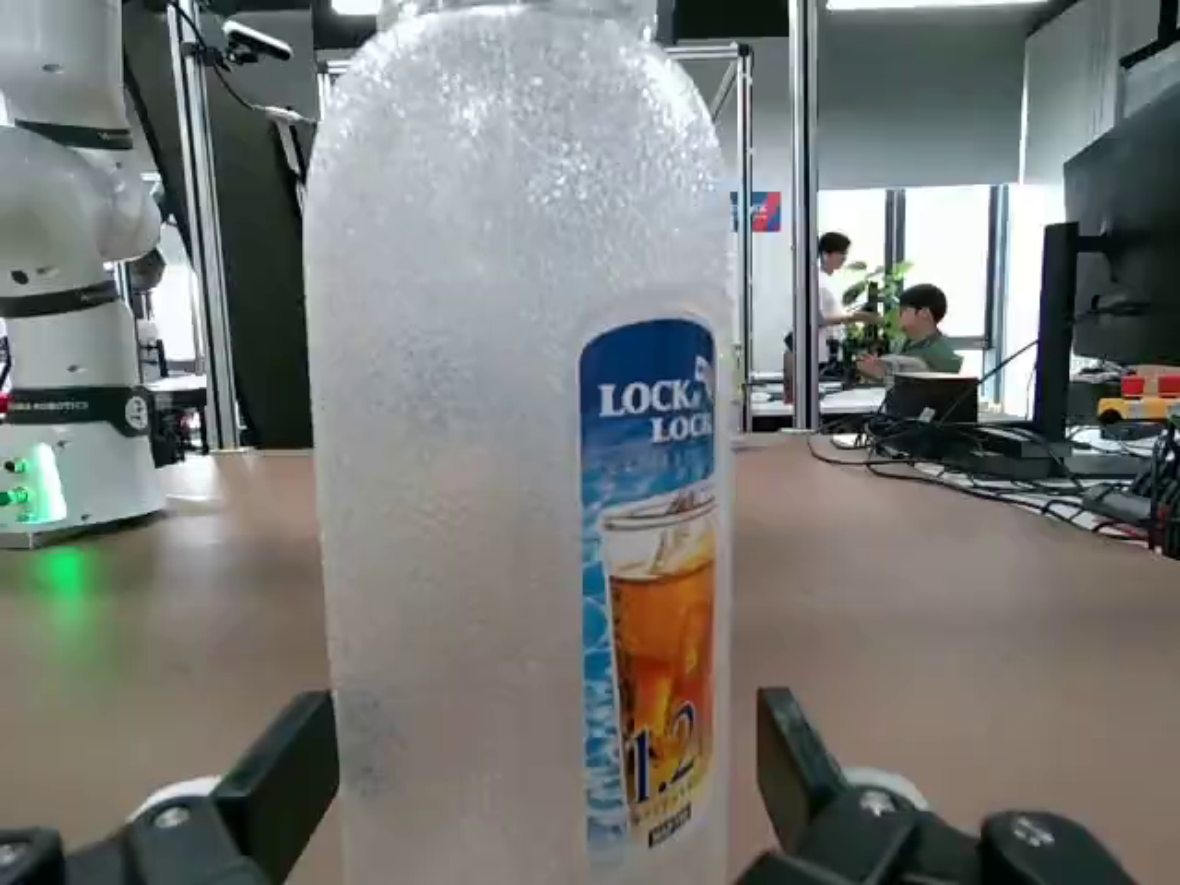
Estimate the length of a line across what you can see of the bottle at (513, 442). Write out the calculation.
True span: about 8.0 cm
Endpoints: (316, 442), (731, 442)
Span in pixels = 731 - 316 = 415 px
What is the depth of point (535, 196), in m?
0.114
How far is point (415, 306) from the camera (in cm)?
11.5
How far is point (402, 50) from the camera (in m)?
0.116
